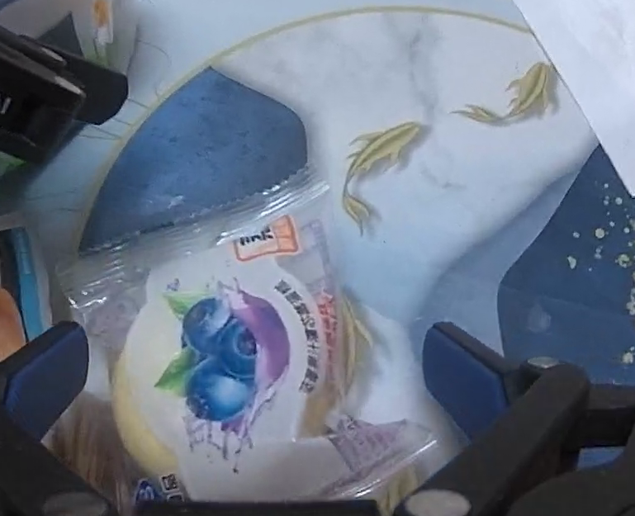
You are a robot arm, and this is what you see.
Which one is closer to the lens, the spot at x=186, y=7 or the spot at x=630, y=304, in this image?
The spot at x=630, y=304 is the nearer one.
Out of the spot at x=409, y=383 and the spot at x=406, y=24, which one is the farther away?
the spot at x=406, y=24
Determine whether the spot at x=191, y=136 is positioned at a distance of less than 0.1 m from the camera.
no
